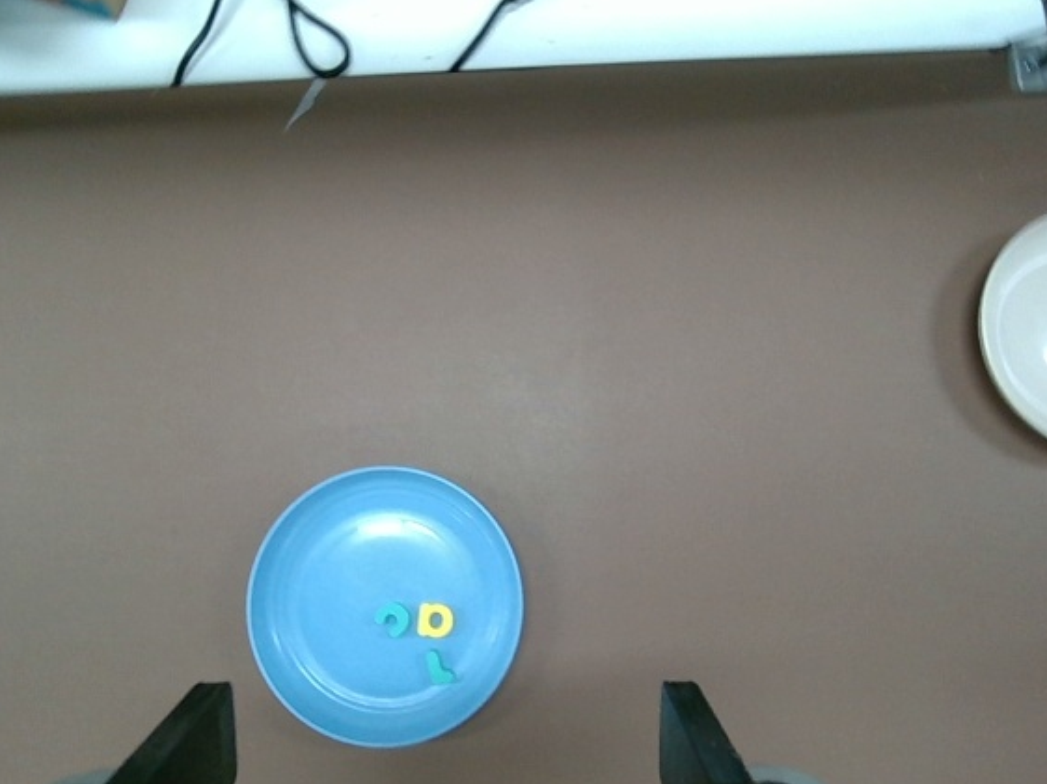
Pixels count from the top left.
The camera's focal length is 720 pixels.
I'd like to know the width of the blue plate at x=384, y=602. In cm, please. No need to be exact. 20
